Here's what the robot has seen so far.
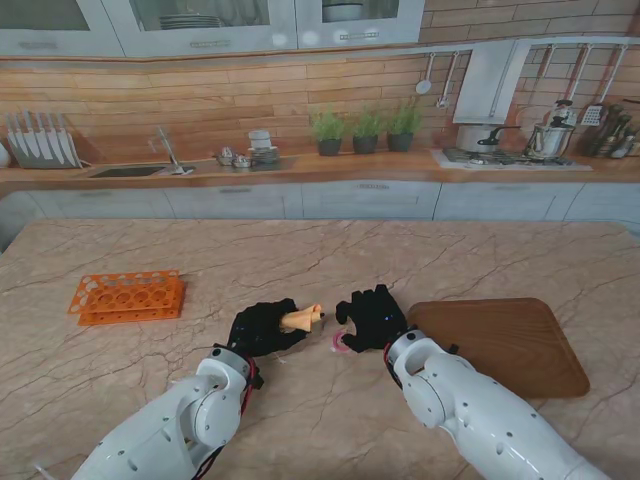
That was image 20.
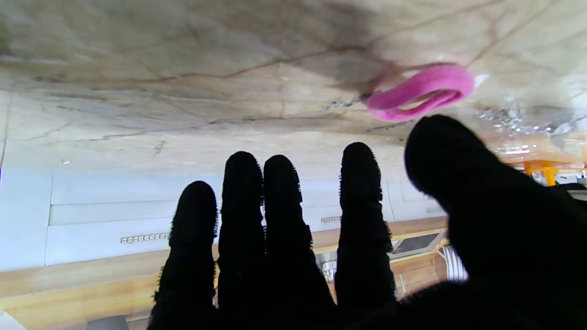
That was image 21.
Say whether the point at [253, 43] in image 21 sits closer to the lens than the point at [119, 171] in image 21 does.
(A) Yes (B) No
A
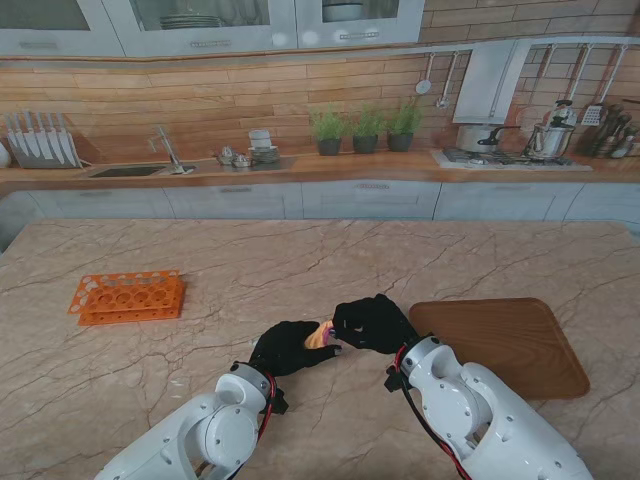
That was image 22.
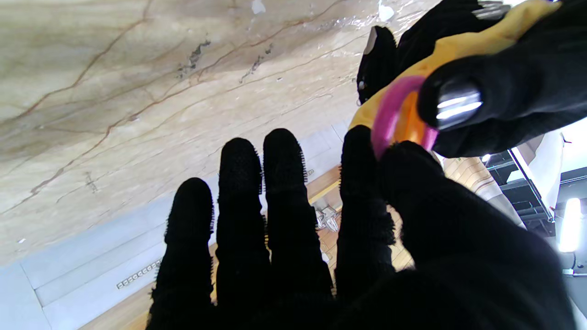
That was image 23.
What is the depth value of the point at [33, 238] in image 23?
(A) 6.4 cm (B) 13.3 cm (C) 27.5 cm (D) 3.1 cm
C
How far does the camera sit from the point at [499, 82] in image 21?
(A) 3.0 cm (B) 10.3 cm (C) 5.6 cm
B
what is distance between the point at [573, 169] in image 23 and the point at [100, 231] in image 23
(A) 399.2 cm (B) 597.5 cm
A
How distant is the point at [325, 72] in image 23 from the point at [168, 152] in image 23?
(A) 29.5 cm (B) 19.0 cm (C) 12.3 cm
B
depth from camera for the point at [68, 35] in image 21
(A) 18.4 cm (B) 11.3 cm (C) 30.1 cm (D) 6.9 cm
D
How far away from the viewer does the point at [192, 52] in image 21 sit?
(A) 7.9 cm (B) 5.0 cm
A
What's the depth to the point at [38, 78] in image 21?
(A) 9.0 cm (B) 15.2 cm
A
